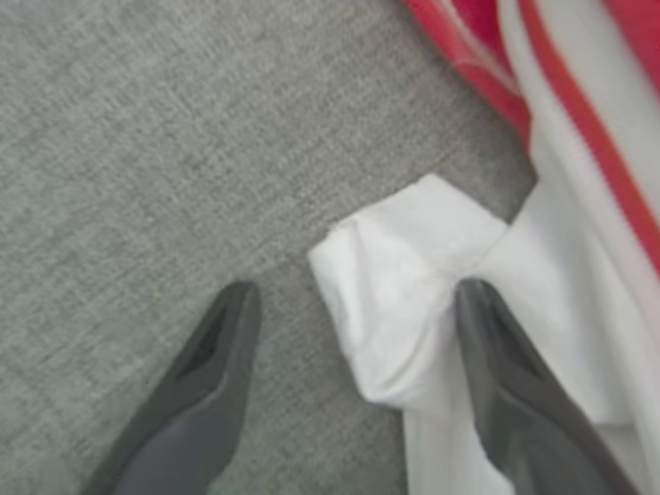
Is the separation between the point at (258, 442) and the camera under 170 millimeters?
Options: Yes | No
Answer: Yes
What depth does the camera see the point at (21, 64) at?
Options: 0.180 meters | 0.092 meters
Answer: 0.092 meters
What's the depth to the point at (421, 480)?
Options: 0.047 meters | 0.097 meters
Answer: 0.097 meters
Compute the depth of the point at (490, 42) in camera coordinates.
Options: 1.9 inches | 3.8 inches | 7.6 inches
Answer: 3.8 inches
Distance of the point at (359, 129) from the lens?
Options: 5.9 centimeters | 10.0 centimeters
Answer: 10.0 centimeters
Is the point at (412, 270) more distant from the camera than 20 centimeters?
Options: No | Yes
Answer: No
